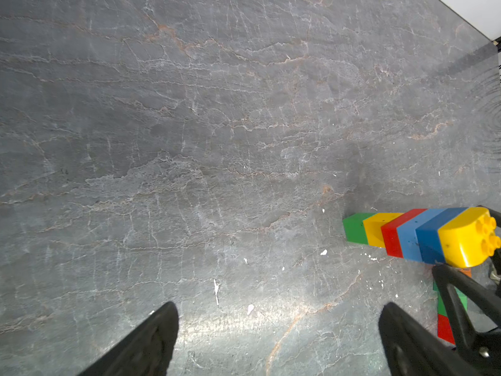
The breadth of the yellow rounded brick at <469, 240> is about 2.0 inches.
